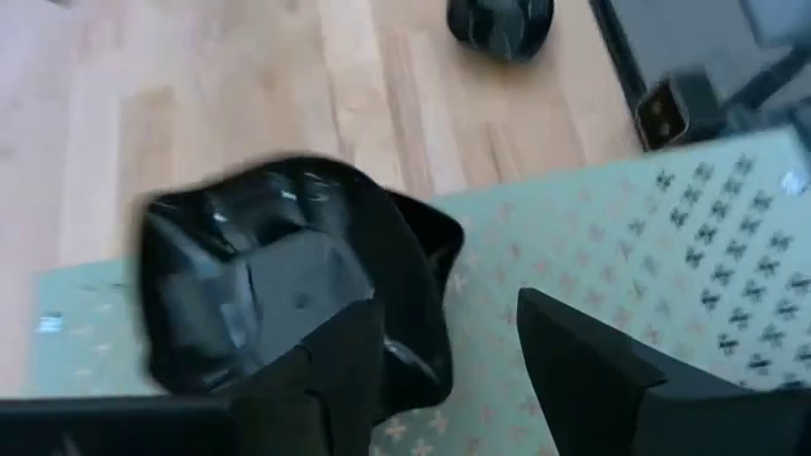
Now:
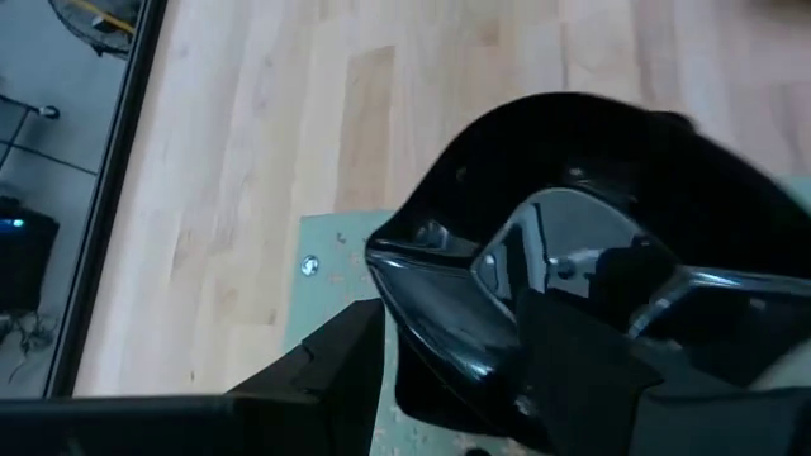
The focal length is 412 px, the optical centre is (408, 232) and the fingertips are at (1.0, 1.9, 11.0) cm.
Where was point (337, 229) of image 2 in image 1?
[85, 281]
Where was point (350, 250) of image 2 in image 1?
[99, 299]
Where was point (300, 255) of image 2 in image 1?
[39, 313]
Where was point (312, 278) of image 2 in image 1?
[52, 334]
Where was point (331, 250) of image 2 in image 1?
[77, 303]
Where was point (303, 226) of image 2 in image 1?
[46, 280]
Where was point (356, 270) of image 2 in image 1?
[108, 317]
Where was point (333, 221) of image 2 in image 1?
[80, 272]
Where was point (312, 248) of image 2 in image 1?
[54, 305]
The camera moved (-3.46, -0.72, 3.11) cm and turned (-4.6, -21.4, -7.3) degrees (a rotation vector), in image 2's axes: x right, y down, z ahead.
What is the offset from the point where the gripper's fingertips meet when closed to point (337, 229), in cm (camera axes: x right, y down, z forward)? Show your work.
Same point in image 1: (85, 281)
Lens distortion: too large to triangulate
Depth ≈ 17.8 cm
Right of the camera = (x − centre x) × depth / focal length = (337 − 408) × 17.8 / 412 = -3.1 cm
Down from the camera = (y − centre y) × depth / focal length = (229 − 232) × 17.8 / 412 = -0.1 cm
Offset = (right, down, depth) − fingertips = (-3.1, -0.1, 17.8) − (1.0, 1.9, 11.0) = (-4.1, -2.0, 6.8) cm
Between the fingers? no
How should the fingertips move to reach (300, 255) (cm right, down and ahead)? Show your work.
Same point in image 1: (39, 313)
Lens distortion: too large to triangulate
Depth ≈ 18.3 cm
Right of the camera = (x − centre x) × depth / focal length = (300 − 408) × 18.3 / 412 = -4.8 cm
Down from the camera = (y − centre y) × depth / focal length = (255 − 232) × 18.3 / 412 = 1.0 cm
Offset = (right, down, depth) − fingertips = (-4.8, 1.0, 18.3) − (1.0, 1.9, 11.0) = (-5.8, -0.9, 7.3) cm
Between the fingers? no
